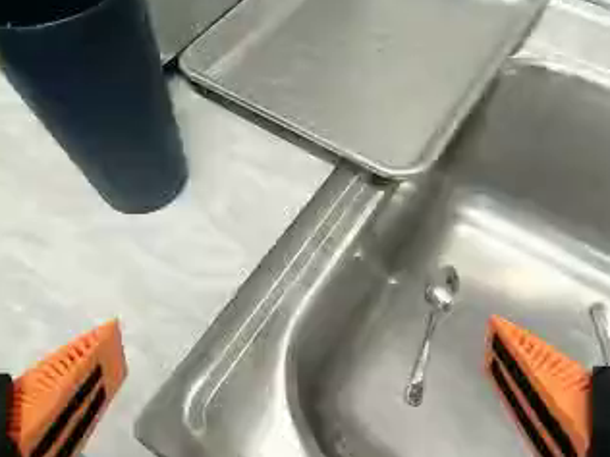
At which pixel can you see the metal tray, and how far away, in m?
(369,45), 0.433 m

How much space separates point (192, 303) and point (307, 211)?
0.352ft

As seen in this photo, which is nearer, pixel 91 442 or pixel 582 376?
pixel 582 376

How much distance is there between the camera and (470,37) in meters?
0.437

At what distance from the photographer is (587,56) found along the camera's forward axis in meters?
0.428

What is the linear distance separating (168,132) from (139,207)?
65mm

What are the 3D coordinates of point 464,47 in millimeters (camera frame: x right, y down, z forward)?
(150, -170, 429)

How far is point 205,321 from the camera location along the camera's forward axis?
0.304 m

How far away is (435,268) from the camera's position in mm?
534

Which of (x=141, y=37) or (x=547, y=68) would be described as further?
(x=547, y=68)

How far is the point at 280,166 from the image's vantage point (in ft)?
1.198

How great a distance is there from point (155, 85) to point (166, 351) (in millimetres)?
167

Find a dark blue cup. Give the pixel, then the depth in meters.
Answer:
(91, 81), 0.230 meters

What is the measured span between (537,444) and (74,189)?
0.345m

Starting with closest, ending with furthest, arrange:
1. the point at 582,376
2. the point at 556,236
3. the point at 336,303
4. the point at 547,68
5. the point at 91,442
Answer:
the point at 582,376, the point at 91,442, the point at 336,303, the point at 547,68, the point at 556,236

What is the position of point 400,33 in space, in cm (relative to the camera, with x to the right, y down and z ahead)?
(9.2, -18.8, 44.1)

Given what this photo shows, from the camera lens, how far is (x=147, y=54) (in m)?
0.252

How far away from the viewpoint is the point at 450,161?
1.628ft

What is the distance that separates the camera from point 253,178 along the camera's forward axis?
14.20 inches
